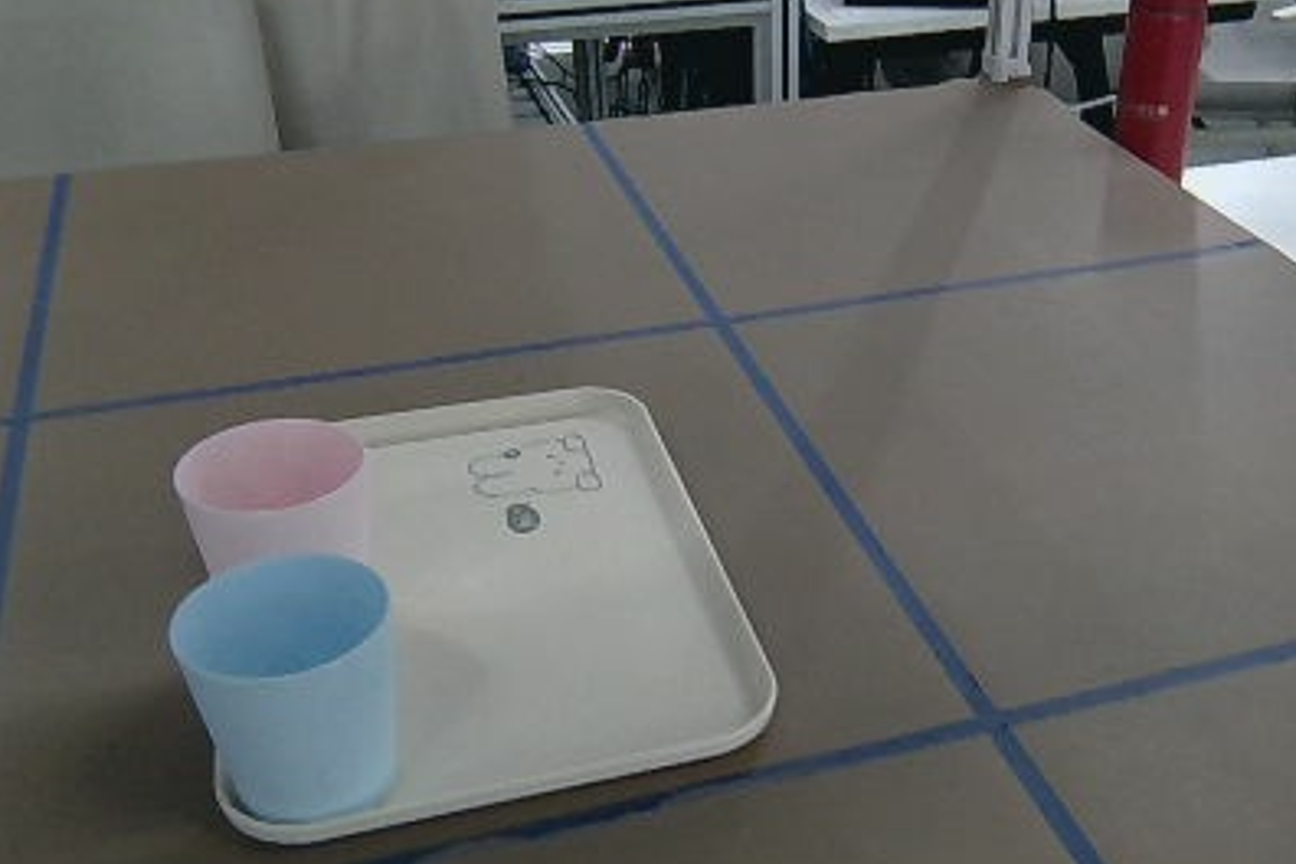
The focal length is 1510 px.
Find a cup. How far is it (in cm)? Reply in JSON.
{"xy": [263, 626], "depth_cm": 57.0}
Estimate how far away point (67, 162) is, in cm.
164.3
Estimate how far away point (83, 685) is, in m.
0.64
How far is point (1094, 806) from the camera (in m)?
0.59
